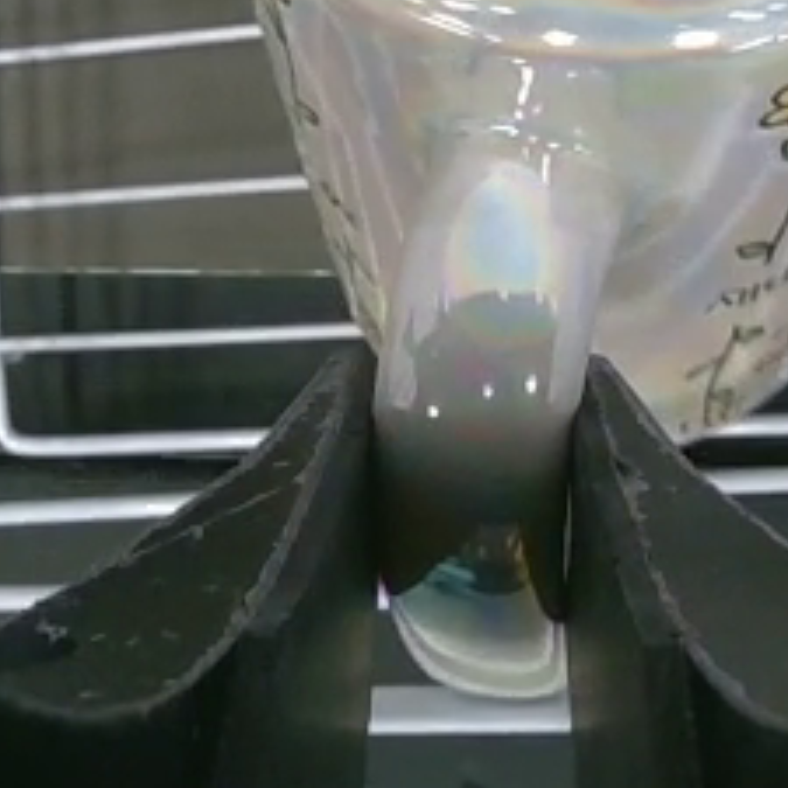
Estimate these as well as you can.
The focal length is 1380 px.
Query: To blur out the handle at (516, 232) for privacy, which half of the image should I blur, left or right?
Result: right
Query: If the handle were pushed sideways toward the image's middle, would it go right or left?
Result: left
